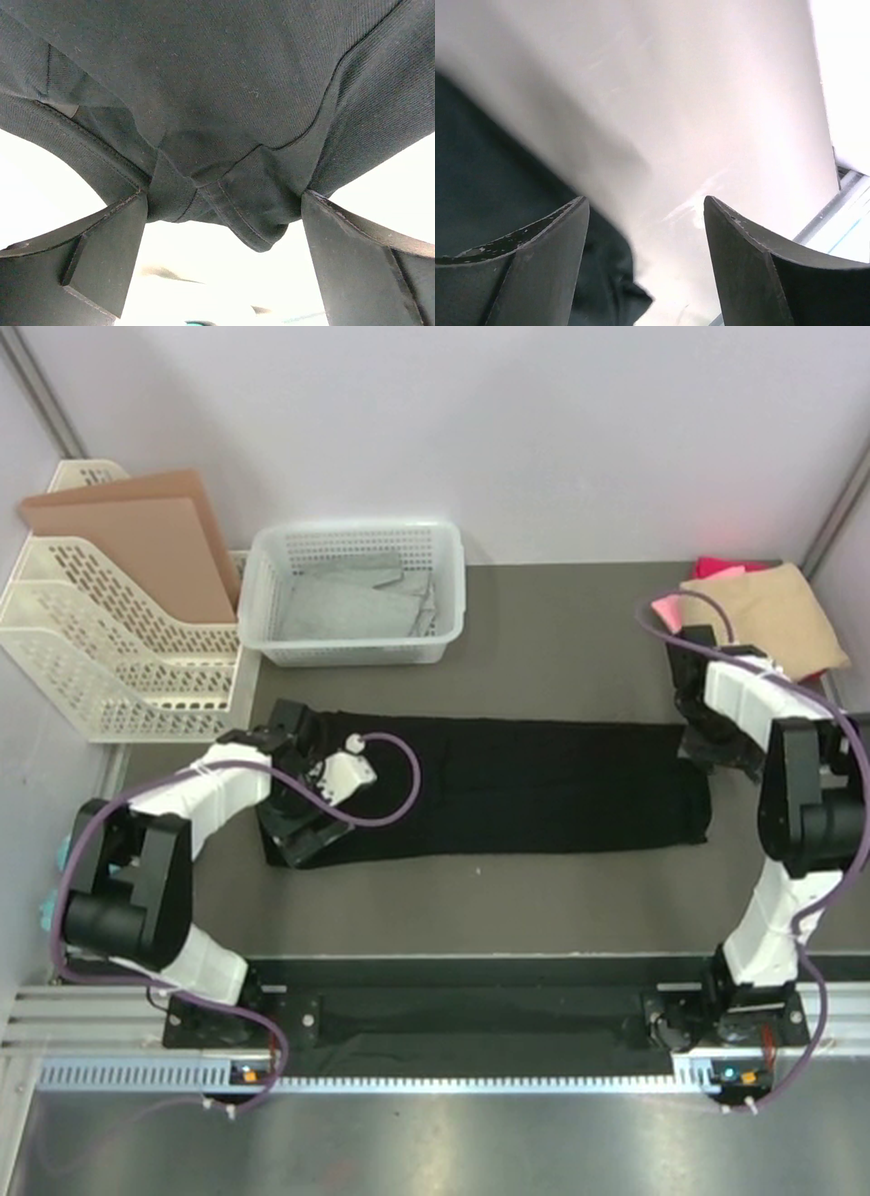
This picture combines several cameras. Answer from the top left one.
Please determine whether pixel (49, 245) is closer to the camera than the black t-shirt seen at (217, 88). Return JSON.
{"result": true}
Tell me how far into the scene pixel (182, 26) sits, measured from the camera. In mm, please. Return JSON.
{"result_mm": 93}
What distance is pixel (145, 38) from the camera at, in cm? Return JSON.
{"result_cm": 9.9}
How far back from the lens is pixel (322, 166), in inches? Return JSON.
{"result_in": 4.9}
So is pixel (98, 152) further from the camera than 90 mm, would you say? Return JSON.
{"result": true}
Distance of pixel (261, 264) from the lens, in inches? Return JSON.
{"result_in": 8.5}
